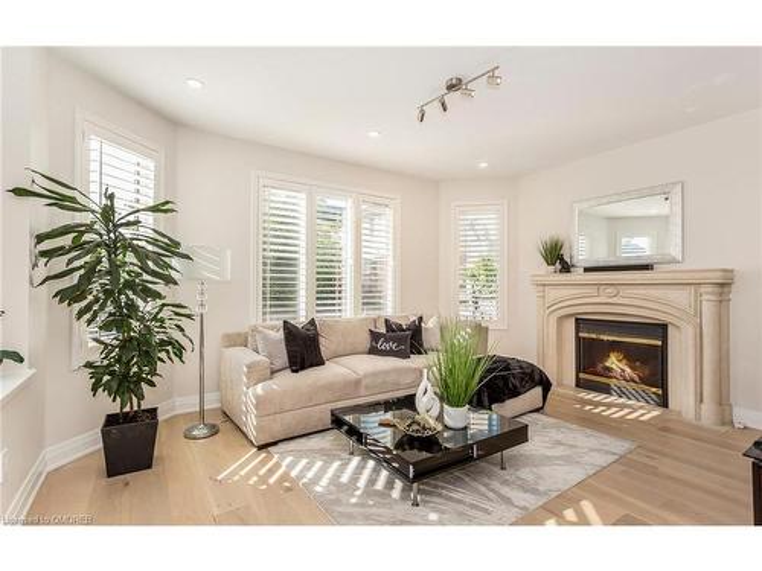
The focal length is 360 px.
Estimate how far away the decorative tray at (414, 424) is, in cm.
223.4
